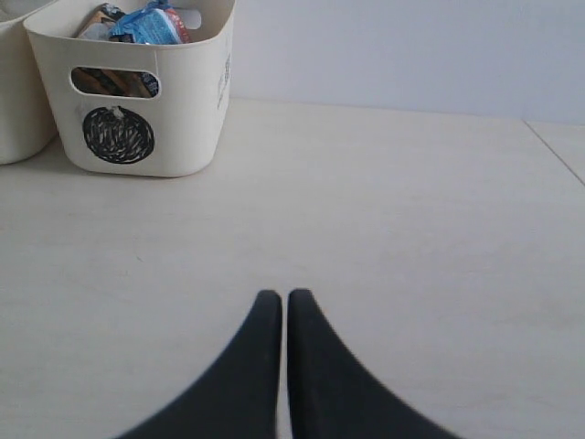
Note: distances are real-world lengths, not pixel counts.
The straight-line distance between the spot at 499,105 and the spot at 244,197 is 42 centimeters.
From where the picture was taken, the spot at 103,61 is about 39 centimeters away.
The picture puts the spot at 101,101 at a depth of 42 centimeters.
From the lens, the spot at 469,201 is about 48 centimeters away.
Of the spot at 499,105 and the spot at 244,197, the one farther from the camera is the spot at 499,105.
